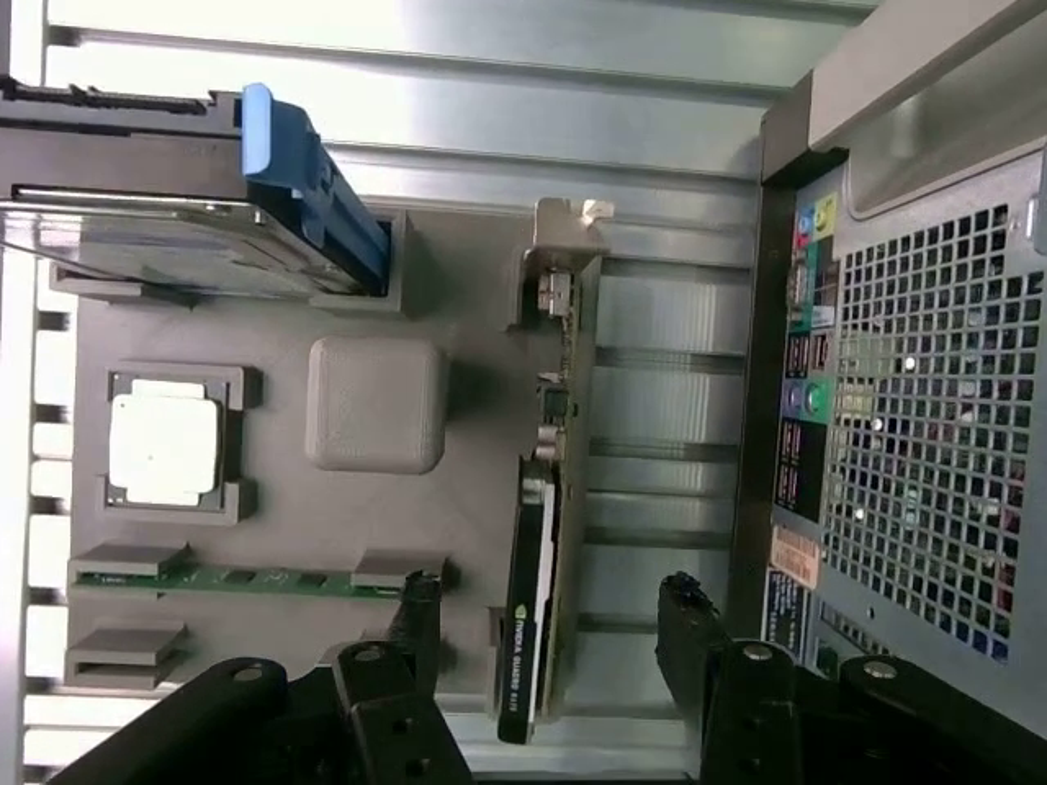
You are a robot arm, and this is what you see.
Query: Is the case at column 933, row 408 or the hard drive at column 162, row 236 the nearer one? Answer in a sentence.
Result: The nearer one is the hard drive.
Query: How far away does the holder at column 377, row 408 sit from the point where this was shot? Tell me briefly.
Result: Maybe 136 millimeters.
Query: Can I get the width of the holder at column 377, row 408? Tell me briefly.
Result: 29 millimeters or so.
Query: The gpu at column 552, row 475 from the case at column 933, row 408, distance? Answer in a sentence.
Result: They're about 112 millimeters apart.
